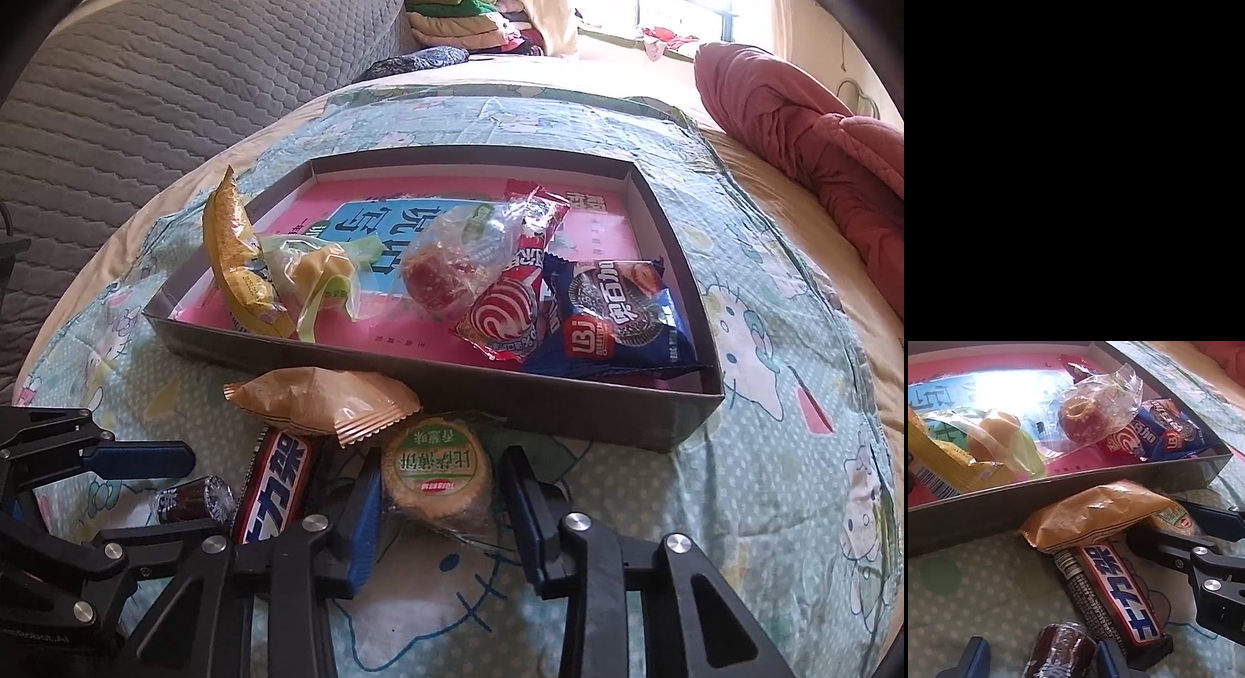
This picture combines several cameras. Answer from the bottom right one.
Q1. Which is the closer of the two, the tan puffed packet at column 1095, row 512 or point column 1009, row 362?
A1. The tan puffed packet at column 1095, row 512 and point column 1009, row 362 differ in depth, and the closer of them is the tan puffed packet at column 1095, row 512.

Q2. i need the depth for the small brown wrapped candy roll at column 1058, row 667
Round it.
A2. Relative to the camera, the small brown wrapped candy roll at column 1058, row 667 sits at a depth of 10cm.

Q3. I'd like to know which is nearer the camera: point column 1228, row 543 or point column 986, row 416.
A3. When point column 1228, row 543 and point column 986, row 416 are compared by distance to the camera, the closer is point column 986, row 416.

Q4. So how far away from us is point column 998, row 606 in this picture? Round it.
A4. The estimated depth of point column 998, row 606 from the camera is 12cm.

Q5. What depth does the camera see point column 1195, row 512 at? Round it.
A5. By my estimate, point column 1195, row 512 is 18cm from the camera.

